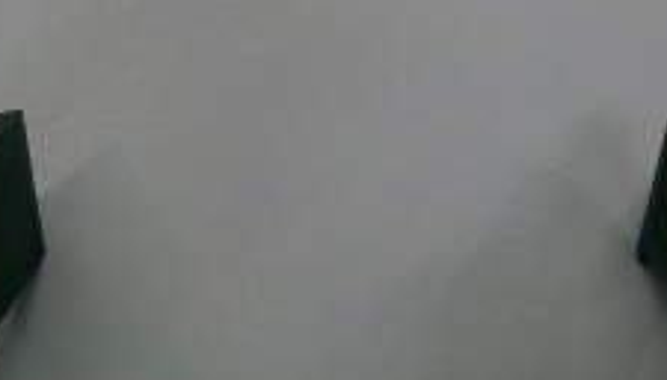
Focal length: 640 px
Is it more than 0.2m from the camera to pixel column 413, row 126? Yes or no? no
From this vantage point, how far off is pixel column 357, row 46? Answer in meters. 0.114
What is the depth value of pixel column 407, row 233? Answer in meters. 0.102
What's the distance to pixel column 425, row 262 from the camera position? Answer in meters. 0.101
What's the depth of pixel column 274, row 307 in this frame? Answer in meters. 0.096
